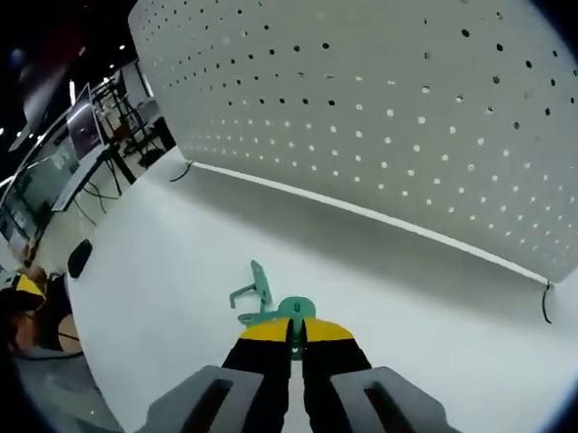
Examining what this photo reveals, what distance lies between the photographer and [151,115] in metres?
3.351

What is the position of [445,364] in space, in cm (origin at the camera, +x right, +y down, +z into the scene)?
(13.6, 13.0, 10.6)

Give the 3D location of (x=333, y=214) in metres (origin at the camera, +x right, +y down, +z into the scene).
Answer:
(0.052, -0.002, 0.241)

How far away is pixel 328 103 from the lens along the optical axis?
15.6 cm

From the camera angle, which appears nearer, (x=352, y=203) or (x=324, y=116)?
(x=324, y=116)

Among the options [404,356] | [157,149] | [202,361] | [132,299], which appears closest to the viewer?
[404,356]

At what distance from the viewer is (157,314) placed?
0.631 ft

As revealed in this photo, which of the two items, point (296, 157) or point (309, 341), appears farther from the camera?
point (296, 157)

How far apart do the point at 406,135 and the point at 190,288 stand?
0.873 feet

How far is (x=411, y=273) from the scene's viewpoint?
17.4 cm

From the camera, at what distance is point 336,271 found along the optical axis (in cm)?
19.4

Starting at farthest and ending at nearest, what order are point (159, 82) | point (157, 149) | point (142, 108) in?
point (142, 108)
point (157, 149)
point (159, 82)

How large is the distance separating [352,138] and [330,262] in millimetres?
122

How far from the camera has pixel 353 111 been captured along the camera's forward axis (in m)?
0.150

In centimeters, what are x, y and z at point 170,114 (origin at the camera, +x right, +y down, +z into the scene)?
(-21.9, -18.8, 30.2)

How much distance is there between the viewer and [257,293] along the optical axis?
192mm

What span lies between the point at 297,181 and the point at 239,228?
0.311ft

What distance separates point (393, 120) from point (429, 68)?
5.5 centimetres

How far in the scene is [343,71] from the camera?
0.127 meters

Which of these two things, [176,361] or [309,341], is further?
[176,361]

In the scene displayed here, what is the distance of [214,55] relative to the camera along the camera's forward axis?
166 millimetres

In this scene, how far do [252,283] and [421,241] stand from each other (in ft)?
0.607

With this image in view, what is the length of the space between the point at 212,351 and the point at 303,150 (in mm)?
228
